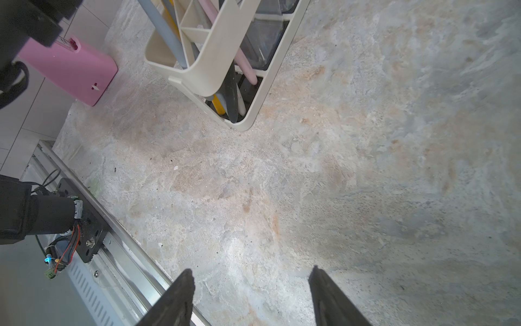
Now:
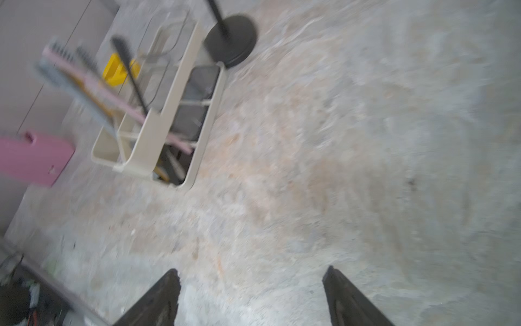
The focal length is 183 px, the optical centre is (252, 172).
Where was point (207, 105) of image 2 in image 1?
[287, 21]
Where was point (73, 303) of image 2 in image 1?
[113, 225]
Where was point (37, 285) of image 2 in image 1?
[81, 201]
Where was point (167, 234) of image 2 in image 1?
[215, 177]
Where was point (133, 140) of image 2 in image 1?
[199, 40]
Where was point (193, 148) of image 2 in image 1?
[260, 78]
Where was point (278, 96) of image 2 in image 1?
[396, 15]
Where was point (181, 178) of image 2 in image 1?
[242, 114]
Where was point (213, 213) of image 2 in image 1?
[275, 163]
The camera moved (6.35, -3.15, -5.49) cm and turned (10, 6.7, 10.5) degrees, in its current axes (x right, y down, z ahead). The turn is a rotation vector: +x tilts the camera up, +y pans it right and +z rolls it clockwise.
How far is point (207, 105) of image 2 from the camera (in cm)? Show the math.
Same point in image 1: (287, 21)
Lens distortion: small, but non-square pixels can throw off triangulation
Estimated depth ≈ 32.2 cm
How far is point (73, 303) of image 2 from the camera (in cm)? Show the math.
Same point in image 1: (113, 225)
Lens distortion: small, but non-square pixels can throw off triangulation
Estimated depth ≈ 33.0 cm
